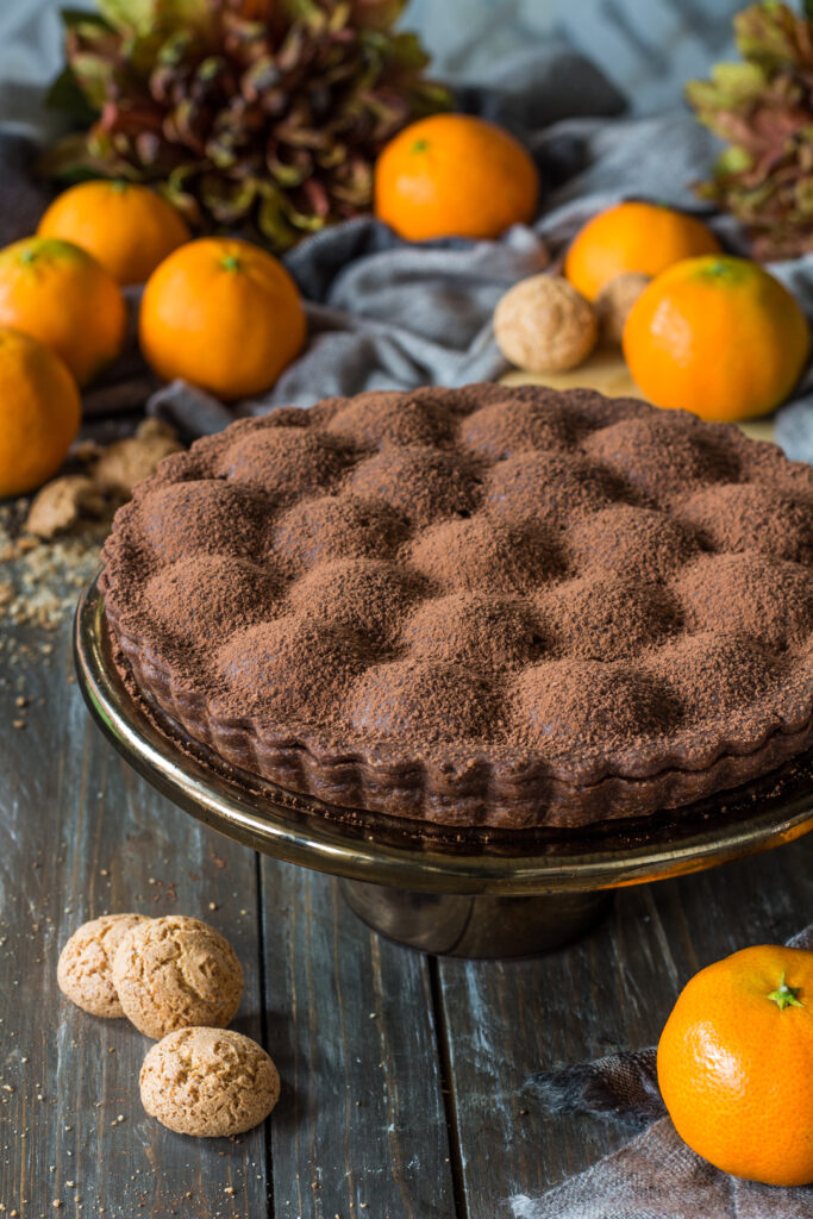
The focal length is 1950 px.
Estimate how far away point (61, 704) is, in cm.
67.6
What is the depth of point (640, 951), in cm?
59.7
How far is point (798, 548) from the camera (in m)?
0.575
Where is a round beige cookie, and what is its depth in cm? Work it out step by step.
Pixel: (208, 1082)
Opposite edges: (139, 1077), (277, 1086)
Apparent size = sqrt((277 - 139)^2 + (1086 - 1077)^2) = 138 px
Actual size ≈ 3.9 cm
Depth = focal length * actual size / apparent size = 1950 * 3.9 / 138 = 55.1 cm
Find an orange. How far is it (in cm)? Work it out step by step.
Pixel: (220, 317)
Opposite edges: (143, 298), (304, 338)
Apparent size = sqrt((304 - 143)^2 + (338 - 298)^2) = 166 px
Actual size ≈ 6.6 cm
Depth = focal length * actual size / apparent size = 1950 * 6.6 / 166 = 77.5 cm
